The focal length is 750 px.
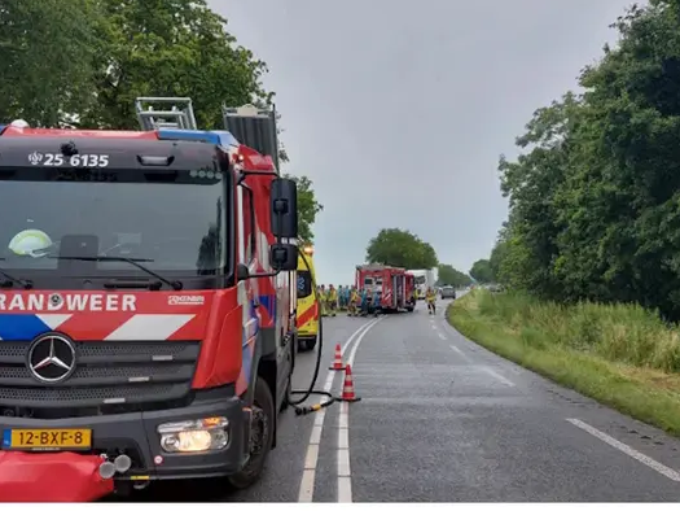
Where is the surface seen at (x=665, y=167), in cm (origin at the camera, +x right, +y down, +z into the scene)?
(1151, -310, 2643)

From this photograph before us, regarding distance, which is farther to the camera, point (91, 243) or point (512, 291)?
point (512, 291)

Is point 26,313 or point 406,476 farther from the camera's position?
point 406,476

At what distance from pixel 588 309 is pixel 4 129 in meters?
20.7

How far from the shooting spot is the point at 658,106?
25.8 m

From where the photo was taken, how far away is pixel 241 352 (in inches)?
216

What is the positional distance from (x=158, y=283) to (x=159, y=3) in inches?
967

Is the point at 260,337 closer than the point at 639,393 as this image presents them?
Yes

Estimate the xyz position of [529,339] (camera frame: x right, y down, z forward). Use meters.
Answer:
(5.81, 2.56, 23.12)

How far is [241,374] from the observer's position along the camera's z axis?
551cm

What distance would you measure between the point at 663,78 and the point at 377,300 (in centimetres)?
2380

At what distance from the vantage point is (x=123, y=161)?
5486 mm

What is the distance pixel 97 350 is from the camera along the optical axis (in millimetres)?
5075

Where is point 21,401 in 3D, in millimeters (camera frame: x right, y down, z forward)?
(-2111, 964, 4996)

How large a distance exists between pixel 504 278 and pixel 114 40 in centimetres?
3598

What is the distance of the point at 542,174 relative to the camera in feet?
131

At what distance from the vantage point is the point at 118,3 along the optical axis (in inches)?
1055

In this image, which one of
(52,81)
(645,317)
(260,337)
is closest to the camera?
(260,337)

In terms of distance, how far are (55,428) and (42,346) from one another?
54cm

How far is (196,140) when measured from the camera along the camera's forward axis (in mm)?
5683

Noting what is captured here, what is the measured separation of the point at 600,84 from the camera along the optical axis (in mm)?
27773

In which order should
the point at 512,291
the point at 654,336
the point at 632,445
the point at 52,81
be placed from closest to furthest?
1. the point at 632,445
2. the point at 52,81
3. the point at 654,336
4. the point at 512,291

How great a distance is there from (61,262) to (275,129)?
478 centimetres
